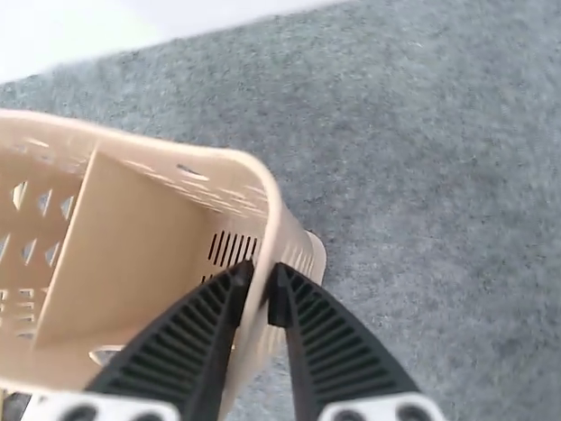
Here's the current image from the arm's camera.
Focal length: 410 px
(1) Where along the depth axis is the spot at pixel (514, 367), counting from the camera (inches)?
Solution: Somewhere near 8.8 inches.
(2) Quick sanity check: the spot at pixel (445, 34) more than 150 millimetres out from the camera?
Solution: yes
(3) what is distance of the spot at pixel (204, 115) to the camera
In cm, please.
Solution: Somewhere near 28.4 centimetres.
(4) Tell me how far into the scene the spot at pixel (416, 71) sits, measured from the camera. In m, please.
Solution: Estimated at 0.255 metres.
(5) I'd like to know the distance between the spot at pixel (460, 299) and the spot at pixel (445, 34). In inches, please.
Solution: It comes to 6.3 inches.
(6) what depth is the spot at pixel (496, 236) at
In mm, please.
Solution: Roughly 234 millimetres from the viewpoint.
